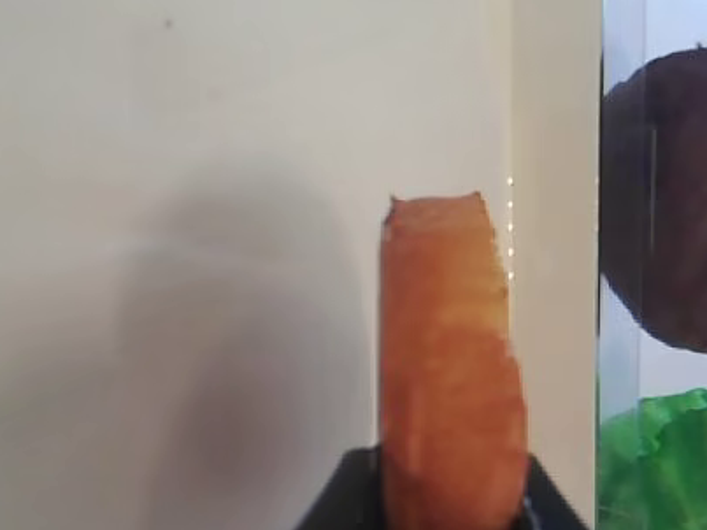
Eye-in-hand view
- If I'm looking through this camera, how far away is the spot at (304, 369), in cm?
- about 19.4 cm
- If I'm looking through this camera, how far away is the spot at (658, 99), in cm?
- about 25.0 cm
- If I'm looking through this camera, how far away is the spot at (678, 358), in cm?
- about 34.8 cm
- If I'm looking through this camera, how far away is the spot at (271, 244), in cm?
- about 18.5 cm
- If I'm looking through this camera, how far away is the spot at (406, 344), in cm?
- about 9.3 cm
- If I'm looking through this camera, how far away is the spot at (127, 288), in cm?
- about 16.1 cm
